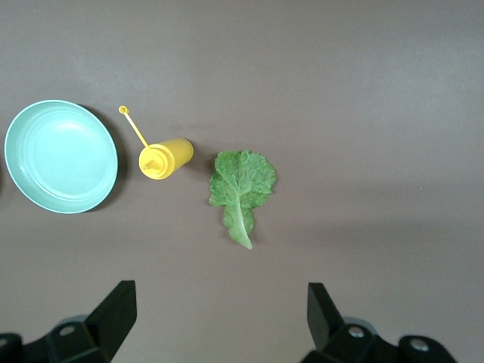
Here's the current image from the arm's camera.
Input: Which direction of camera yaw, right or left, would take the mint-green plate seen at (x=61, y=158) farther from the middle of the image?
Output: Right
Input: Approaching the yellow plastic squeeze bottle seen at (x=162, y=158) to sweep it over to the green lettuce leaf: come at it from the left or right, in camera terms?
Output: Left
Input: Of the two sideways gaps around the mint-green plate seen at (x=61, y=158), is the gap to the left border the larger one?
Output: No
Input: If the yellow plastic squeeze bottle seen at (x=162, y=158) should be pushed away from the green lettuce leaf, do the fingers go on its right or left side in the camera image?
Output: Right
